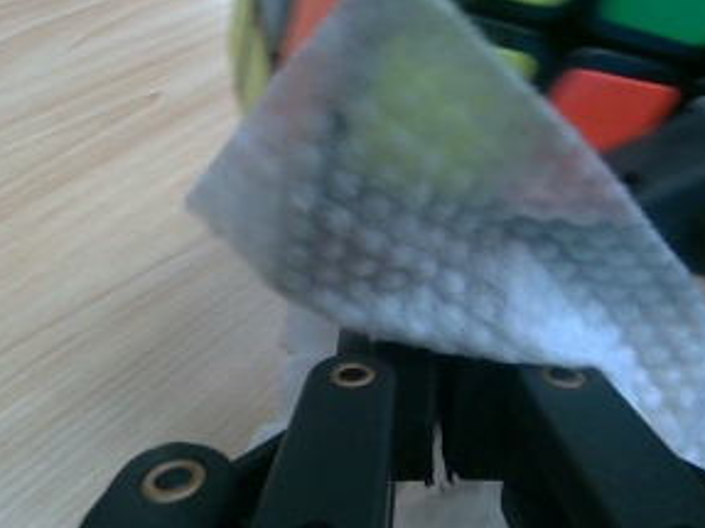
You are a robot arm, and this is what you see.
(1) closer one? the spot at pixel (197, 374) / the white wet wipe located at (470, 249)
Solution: the white wet wipe located at (470, 249)
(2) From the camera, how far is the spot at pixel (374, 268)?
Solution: around 3.3 in
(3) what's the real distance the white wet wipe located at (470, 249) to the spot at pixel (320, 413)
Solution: around 1.3 in
